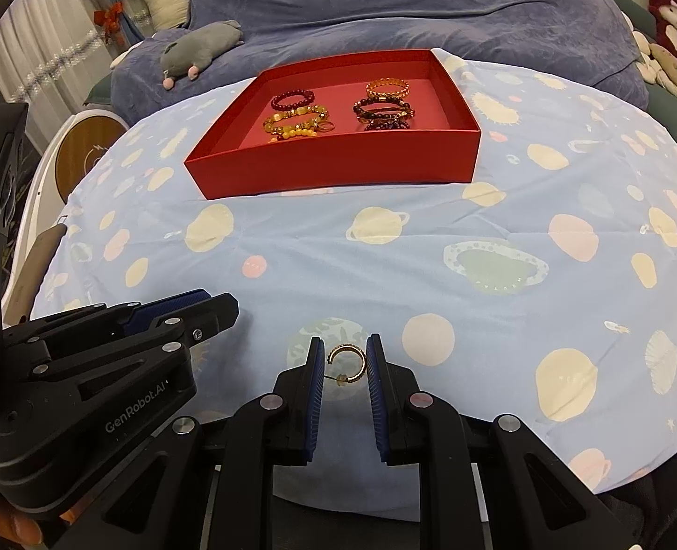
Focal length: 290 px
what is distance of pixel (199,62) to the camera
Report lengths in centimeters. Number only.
80.6
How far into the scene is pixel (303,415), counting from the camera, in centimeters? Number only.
7.4
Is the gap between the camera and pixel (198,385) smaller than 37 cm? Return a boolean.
True
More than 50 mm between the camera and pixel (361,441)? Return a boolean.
True
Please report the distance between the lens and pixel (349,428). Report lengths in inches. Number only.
5.3
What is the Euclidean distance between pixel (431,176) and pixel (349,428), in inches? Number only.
7.2
